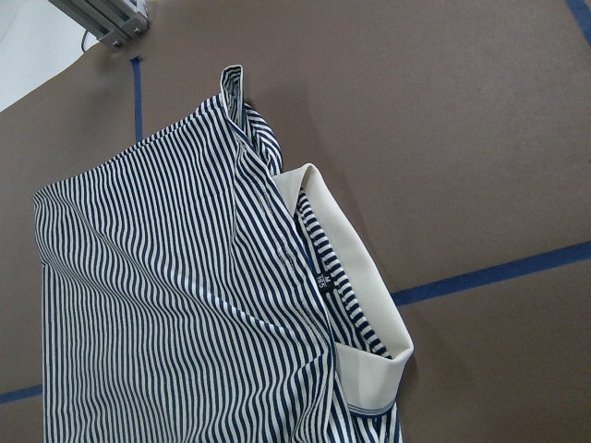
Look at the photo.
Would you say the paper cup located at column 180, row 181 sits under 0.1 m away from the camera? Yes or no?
There isn't a paper cup in this view.
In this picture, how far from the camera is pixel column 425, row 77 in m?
0.329 m from the camera.
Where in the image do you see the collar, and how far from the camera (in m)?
column 360, row 268, 0.302 m
